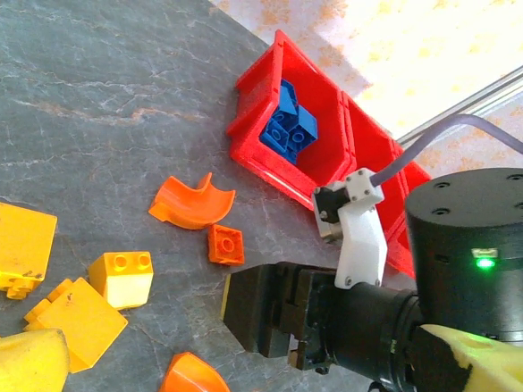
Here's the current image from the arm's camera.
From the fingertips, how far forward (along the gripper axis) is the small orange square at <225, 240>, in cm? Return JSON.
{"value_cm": 20.2}
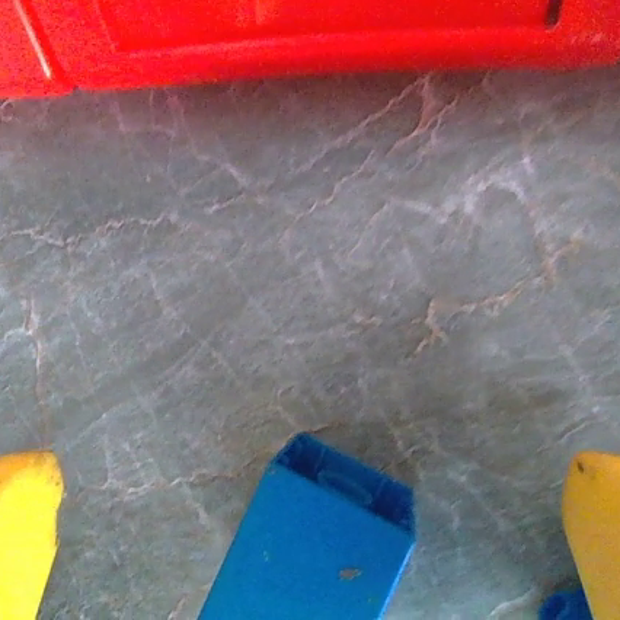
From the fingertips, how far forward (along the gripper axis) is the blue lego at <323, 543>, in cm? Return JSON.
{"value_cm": 0.6}
